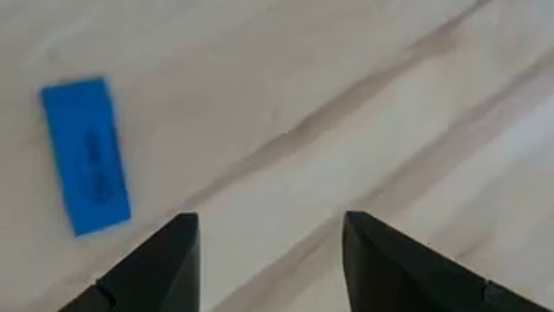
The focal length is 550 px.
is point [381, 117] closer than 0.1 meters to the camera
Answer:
No
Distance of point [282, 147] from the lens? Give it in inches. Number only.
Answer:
8.8
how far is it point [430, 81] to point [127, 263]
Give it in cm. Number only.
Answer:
21.3
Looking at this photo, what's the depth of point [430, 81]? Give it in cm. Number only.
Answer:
26.4
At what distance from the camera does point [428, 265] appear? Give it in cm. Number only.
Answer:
8.3
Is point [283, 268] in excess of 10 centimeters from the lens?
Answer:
Yes
